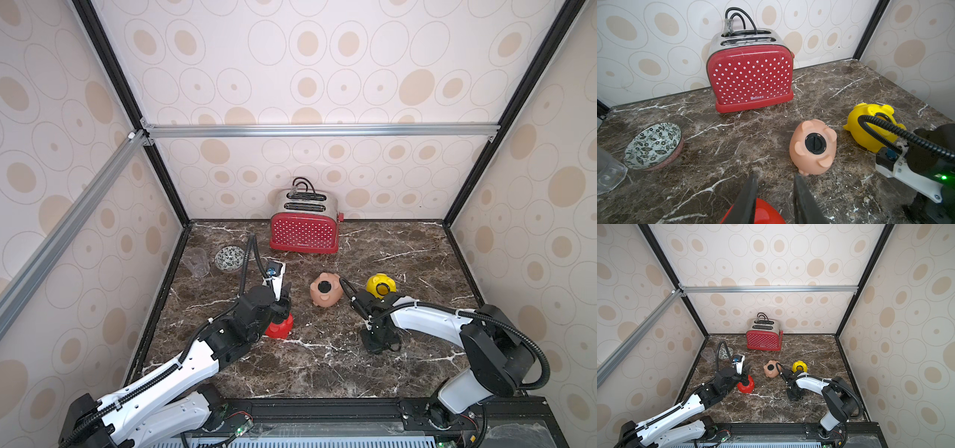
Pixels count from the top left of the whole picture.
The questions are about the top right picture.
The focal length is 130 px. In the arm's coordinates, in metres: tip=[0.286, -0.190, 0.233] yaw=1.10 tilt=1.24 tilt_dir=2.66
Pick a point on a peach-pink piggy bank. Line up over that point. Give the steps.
Peach-pink piggy bank: pixel (813, 147)
Where the gripper would land: (772, 212)
Error right in the image ≈ 0.085 m
Error up in the image ≈ 0.103 m
Image right, in the arm's axes = (cos(yaw), sin(yaw)) = (cos(1.10), sin(1.10)) = (0.454, 0.891)
Image up, in the arm's axes = (-sin(yaw), cos(yaw)) = (-0.891, 0.454)
Move = error right × image right + error up × image up = 0.085 × (0.454, 0.891) + 0.103 × (-0.891, 0.454) = (-0.053, 0.122) m
Target = tip + move = (0.286, -0.190) + (-0.053, 0.122) = (0.233, -0.068) m
Distance to move = √((-0.053)² + 0.122²) = 0.133 m
Lined up already (within 0.02 m)? 0.133 ≥ 0.02, so no
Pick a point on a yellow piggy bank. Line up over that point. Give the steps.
Yellow piggy bank: pixel (860, 133)
Where the gripper would land: (772, 212)
Error right in the image ≈ 0.228 m
Error up in the image ≈ 0.158 m
Image right, in the arm's axes = (cos(yaw), sin(yaw)) = (cos(1.10), sin(1.10)) = (0.454, 0.891)
Image up, in the arm's axes = (-sin(yaw), cos(yaw)) = (-0.891, 0.454)
Move = error right × image right + error up × image up = 0.228 × (0.454, 0.891) + 0.158 × (-0.891, 0.454) = (-0.037, 0.275) m
Target = tip + move = (0.286, -0.190) + (-0.037, 0.275) = (0.249, 0.085) m
Distance to move = √((-0.037)² + 0.275²) = 0.277 m
Lined up already (within 0.02 m)? 0.277 ≥ 0.02, so no
